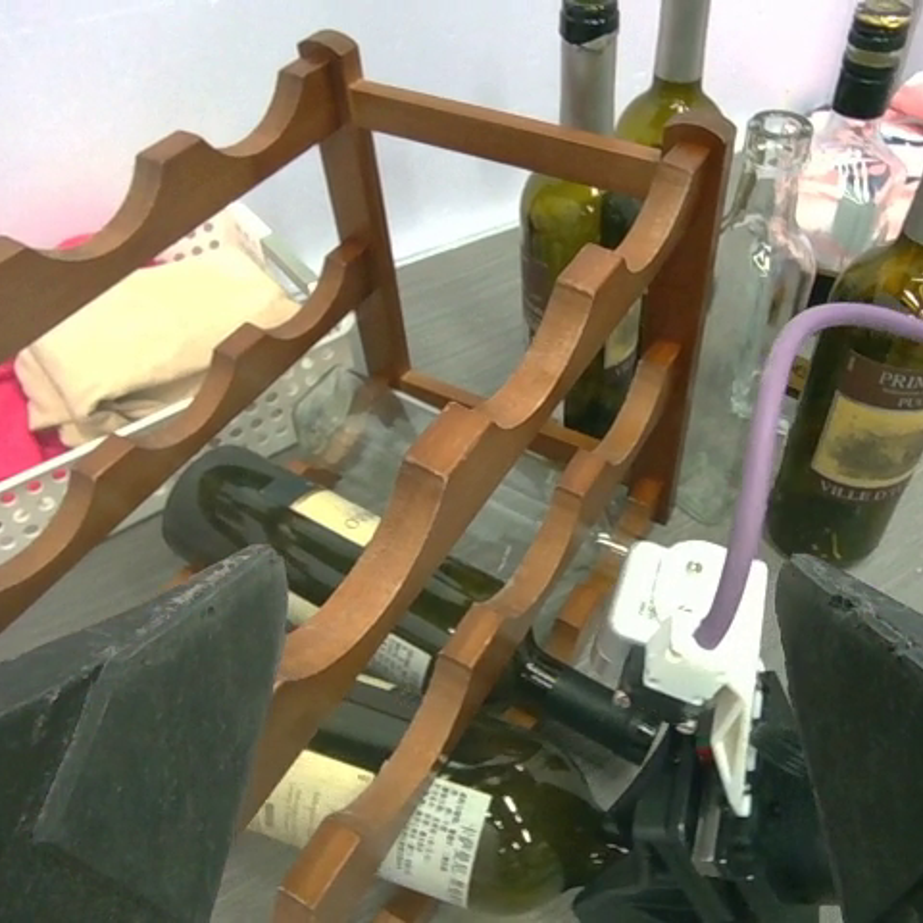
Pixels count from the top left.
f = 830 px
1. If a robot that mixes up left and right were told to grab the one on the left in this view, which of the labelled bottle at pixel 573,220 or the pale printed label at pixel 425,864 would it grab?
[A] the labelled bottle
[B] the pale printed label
[A] the labelled bottle
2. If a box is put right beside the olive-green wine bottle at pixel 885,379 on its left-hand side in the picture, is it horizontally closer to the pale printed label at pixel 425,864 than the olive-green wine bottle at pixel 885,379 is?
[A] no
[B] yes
[B] yes
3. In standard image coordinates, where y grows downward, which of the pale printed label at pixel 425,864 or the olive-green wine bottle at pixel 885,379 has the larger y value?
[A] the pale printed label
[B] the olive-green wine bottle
[A] the pale printed label
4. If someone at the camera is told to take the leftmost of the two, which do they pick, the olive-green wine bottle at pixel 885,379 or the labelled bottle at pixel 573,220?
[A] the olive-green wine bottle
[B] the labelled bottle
[B] the labelled bottle
